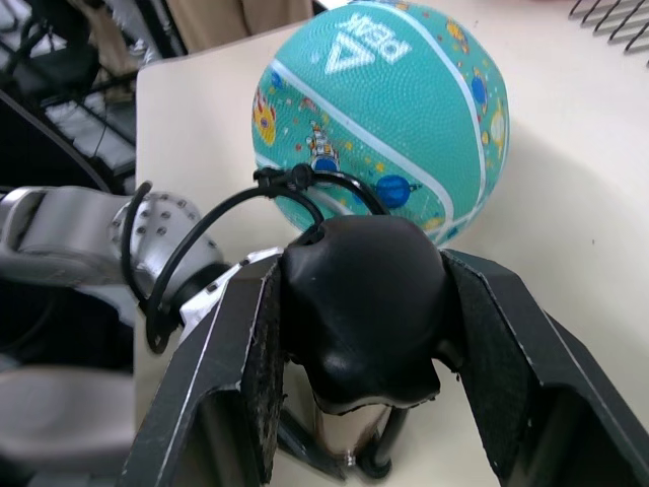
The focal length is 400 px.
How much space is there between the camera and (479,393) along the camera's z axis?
7.3 centimetres

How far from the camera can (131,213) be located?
241mm

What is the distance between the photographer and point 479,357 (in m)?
0.07

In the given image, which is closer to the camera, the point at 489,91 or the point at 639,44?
the point at 489,91

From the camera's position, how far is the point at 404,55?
0.20 m

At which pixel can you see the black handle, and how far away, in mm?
(361, 293), 80 mm

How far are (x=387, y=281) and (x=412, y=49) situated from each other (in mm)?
169

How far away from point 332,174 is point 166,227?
0.11m

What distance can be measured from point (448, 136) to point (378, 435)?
0.16m

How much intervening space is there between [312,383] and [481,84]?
0.670ft

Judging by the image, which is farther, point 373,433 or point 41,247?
point 41,247

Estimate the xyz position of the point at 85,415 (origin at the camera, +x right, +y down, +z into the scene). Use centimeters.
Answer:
(-23.2, 17.1, 38.1)

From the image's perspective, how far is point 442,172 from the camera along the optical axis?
0.22 m

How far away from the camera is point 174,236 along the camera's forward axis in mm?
249

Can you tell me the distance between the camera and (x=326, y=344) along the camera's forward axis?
7.7 cm

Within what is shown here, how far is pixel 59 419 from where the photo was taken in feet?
1.21

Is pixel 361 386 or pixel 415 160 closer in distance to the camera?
pixel 361 386

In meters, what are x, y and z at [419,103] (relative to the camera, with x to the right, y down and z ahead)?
(0.050, -0.071, 0.205)
